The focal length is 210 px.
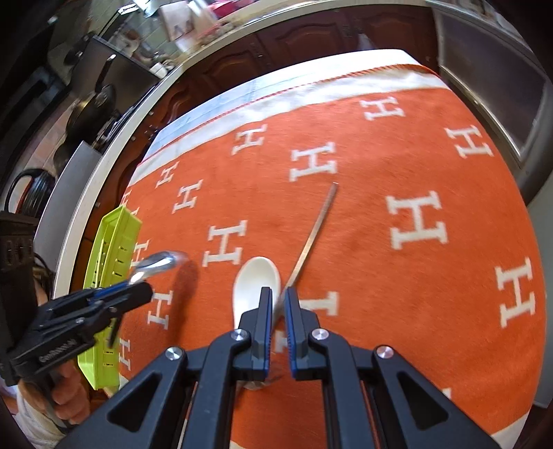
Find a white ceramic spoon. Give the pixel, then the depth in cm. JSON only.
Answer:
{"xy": [256, 276], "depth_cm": 16.5}

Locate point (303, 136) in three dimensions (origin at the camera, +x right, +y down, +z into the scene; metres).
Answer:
(0.030, -0.114, 0.218)

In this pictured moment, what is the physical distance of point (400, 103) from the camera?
7.19 inches

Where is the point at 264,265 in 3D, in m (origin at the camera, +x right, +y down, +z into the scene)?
(-0.010, 0.021, 0.165)

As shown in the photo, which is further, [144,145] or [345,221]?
[144,145]

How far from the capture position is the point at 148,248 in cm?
26.7

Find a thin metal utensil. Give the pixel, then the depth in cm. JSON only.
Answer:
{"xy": [318, 225], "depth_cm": 16.9}

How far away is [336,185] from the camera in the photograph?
0.18 m

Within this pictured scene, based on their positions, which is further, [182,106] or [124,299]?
[182,106]

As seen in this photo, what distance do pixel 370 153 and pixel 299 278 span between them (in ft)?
0.44

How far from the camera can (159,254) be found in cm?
17.1

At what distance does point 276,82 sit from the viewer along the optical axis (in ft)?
1.06

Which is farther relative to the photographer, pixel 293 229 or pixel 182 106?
pixel 182 106

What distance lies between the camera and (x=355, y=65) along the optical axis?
0.845 feet

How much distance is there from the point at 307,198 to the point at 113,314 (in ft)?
0.62

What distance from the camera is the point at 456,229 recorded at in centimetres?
11.7

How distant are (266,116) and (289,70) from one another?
184mm

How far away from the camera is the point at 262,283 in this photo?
16.0 cm

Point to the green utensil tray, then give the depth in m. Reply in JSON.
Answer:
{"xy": [118, 235], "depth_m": 0.257}

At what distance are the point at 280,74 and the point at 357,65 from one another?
158mm
